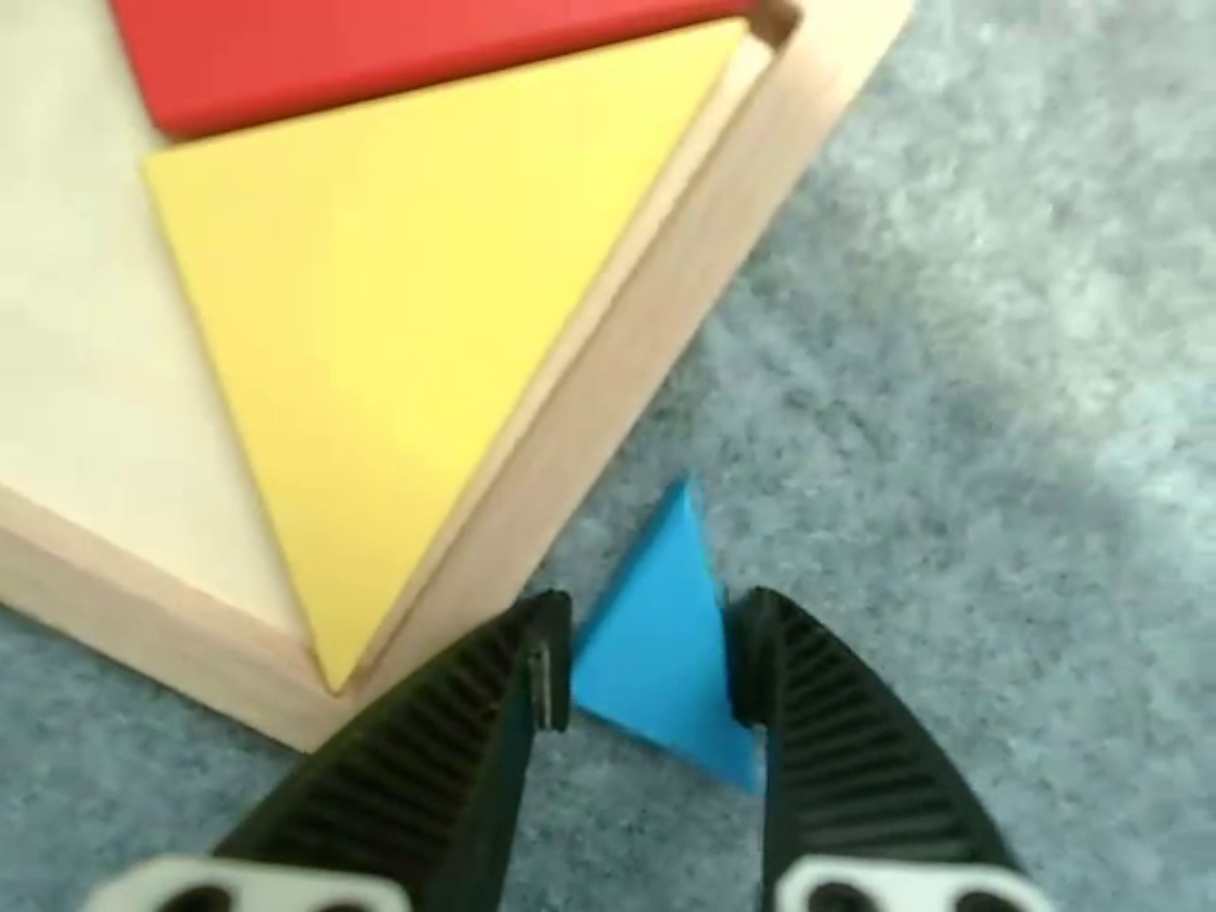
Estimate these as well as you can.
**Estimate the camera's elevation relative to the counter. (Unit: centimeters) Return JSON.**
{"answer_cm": 11.2}

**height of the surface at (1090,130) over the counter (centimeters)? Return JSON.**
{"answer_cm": 0.0}

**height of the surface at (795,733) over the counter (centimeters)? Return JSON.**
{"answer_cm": 3.1}

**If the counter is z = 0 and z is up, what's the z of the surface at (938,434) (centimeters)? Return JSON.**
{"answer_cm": 0.0}

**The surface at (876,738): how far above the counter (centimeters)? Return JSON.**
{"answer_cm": 3.2}

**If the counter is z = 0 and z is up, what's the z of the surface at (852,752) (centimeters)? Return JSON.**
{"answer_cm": 3.4}

